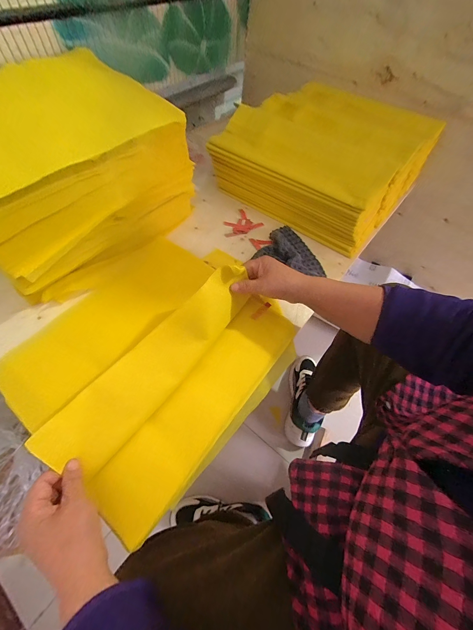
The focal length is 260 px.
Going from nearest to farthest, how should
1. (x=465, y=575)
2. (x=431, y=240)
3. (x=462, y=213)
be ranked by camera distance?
(x=465, y=575) < (x=462, y=213) < (x=431, y=240)

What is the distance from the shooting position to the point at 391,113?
0.651m

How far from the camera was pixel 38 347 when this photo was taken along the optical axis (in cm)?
40.4

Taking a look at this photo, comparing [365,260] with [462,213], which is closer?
[462,213]

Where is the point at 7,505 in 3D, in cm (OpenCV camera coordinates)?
(-53.6, 44.7, 60.2)

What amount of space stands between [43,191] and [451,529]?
1.650 ft

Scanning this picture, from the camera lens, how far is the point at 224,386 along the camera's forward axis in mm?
394

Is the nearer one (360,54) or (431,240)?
(360,54)

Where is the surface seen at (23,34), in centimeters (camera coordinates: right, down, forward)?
(-36.0, -47.3, 43.3)

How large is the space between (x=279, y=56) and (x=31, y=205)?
82.6 cm

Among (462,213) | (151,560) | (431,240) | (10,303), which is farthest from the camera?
(431,240)

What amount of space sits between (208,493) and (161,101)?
2.711ft

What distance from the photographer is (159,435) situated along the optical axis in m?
0.347

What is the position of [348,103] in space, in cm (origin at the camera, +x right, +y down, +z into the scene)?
(27.4, -51.7, 62.7)

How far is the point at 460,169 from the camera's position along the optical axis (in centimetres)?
66.7

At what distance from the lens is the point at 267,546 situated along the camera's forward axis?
1.076 feet

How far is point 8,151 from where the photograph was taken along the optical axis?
346 millimetres

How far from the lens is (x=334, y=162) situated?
51.4 cm

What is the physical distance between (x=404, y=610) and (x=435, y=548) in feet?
0.136

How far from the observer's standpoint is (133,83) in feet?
1.397

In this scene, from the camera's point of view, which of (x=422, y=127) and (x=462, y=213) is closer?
(x=422, y=127)

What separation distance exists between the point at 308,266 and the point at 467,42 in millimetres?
568

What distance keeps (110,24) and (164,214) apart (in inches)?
15.81
